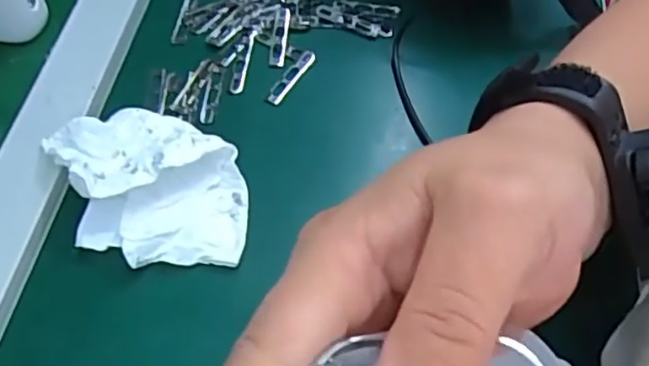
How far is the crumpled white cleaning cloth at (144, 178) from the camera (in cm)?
32.2
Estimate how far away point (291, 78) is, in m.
0.373
